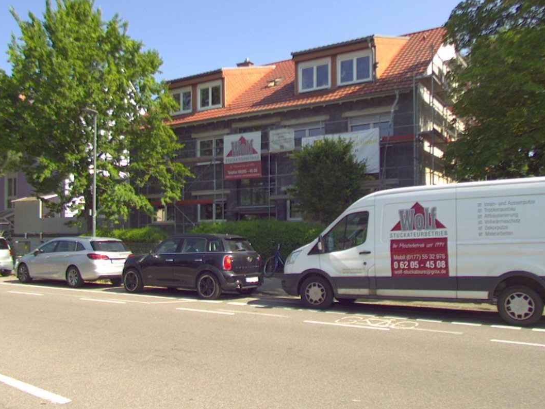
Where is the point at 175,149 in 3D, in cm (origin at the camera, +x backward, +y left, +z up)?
(-2320, 444, 241)

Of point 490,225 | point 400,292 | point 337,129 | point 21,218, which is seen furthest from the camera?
point 21,218

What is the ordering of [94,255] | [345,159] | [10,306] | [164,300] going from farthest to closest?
1. [345,159]
2. [94,255]
3. [164,300]
4. [10,306]

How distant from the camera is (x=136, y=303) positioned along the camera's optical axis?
1131cm

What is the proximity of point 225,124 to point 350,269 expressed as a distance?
53.7 feet

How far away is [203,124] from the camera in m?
25.2

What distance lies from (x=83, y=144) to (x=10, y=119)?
3.59 metres

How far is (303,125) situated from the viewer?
76.7ft

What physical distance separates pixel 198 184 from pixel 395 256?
17339 millimetres

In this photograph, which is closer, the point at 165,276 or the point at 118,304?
the point at 118,304

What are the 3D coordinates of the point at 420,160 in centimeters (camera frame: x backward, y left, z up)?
(-1969, -554, 157)

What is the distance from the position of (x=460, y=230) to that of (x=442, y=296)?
1.19 m

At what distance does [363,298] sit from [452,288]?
5.56ft

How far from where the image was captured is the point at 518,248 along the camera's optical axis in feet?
29.0

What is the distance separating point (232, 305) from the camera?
36.2 feet

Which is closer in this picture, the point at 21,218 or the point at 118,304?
the point at 118,304

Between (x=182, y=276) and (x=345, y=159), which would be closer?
(x=182, y=276)

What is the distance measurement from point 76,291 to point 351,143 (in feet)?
39.7

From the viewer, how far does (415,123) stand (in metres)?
20.7

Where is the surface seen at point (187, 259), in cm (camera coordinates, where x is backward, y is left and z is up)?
(-1235, 206, -130)

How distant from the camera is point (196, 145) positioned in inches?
1039

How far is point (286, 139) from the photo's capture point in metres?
22.6

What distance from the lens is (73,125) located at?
912 inches
